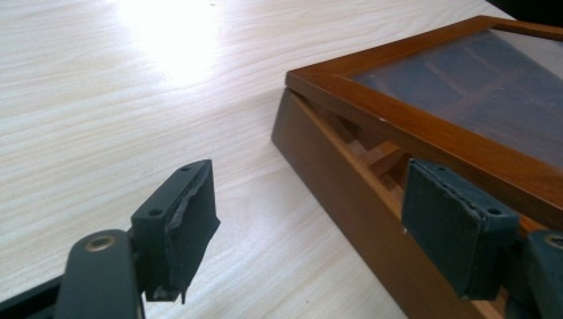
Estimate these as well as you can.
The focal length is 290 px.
Judging from the image, how far is the spot at (332, 180) from the point at (422, 265)? (in cm) Answer in JSON.
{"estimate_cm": 6.8}
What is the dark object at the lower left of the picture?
A black gripper finger
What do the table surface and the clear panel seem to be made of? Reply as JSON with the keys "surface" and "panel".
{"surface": "light wood or wood-look laminate", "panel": "clear glass or plastic"}
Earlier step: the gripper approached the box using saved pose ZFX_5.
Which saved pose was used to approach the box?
ZFX_5
Compute the depth of the spot at (332, 180) in camera coordinates. (in cm) Answer in JSON.
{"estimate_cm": 18.4}
The point at (150, 217) to the point at (21, 165), how far? (in cm) Answer in JSON.
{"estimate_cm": 16.8}
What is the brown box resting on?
A pale wood-grain surface
